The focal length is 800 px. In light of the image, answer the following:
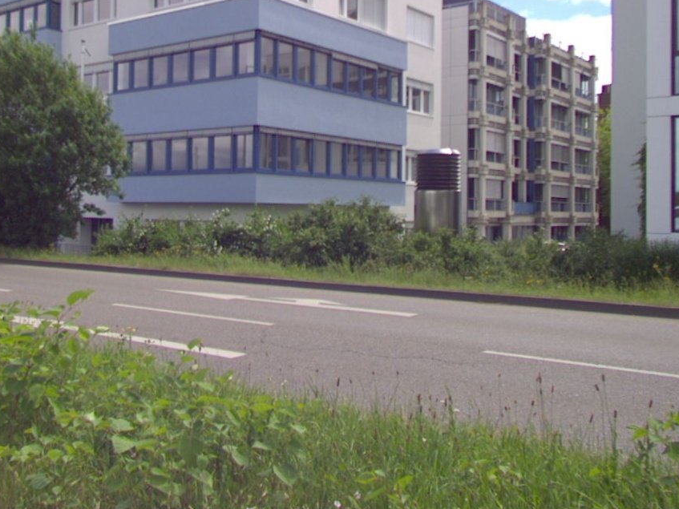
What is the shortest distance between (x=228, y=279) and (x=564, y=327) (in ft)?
22.3

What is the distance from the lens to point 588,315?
414 inches

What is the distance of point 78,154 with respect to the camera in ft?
65.3

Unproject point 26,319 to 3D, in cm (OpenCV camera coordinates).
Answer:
(-401, 82, 996)

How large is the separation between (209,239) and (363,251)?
4.90m

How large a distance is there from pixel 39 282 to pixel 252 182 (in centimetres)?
1646

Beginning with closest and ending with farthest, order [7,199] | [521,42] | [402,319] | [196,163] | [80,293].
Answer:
[402,319] < [80,293] < [7,199] < [196,163] < [521,42]

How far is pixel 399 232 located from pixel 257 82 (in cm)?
1041

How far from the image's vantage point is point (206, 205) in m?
33.1

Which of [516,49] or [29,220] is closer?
[29,220]

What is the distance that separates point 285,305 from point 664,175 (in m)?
14.2

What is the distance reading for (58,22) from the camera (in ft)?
126

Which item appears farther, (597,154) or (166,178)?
(597,154)

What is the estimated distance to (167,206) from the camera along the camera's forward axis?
34366mm

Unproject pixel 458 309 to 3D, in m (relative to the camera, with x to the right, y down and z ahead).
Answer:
(1.60, 0.71, 11.29)

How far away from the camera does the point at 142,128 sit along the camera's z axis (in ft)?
111

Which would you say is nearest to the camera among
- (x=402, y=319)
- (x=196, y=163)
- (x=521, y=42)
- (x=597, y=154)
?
(x=402, y=319)

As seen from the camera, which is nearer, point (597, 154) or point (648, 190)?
point (648, 190)

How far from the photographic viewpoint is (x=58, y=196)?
2040 cm

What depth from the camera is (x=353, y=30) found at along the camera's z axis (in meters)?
35.5

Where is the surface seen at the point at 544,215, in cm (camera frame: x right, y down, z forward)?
(1712, -333, 6993)

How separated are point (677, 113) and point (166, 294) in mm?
15078

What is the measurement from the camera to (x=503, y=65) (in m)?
63.1
